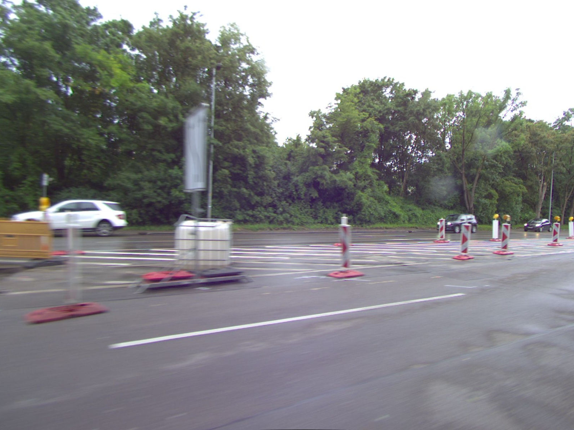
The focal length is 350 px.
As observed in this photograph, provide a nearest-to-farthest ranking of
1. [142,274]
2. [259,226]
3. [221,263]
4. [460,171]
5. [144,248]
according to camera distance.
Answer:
[142,274] < [221,263] < [144,248] < [259,226] < [460,171]

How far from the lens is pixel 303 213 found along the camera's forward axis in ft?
92.0

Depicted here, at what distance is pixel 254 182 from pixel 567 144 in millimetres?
50946

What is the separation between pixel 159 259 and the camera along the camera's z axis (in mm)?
9892

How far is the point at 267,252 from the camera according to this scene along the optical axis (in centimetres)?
1198

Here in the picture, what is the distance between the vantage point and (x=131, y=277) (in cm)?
777

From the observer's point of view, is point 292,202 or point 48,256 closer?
point 48,256

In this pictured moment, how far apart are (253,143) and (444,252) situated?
16.6 metres

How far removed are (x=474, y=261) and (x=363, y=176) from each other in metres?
21.2

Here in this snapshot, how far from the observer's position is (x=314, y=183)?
30.7 m

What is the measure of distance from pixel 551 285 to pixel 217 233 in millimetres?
7680

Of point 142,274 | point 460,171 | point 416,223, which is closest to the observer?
point 142,274

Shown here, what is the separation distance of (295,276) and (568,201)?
5952 centimetres

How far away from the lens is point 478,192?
132 feet

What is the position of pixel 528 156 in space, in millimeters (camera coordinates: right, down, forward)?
(33242, -7718, 47096)

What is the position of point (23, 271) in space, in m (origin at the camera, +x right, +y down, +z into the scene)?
(-5.70, 1.17, 7.96)

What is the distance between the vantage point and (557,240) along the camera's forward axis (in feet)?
68.4

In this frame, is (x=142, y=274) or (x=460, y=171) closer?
(x=142, y=274)

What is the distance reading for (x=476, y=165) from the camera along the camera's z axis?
36252 mm

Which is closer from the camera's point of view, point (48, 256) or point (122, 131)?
point (48, 256)

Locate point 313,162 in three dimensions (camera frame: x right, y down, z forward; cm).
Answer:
(233, -441, 3063)

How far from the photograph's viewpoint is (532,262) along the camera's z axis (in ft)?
37.8

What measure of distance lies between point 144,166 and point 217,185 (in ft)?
15.2
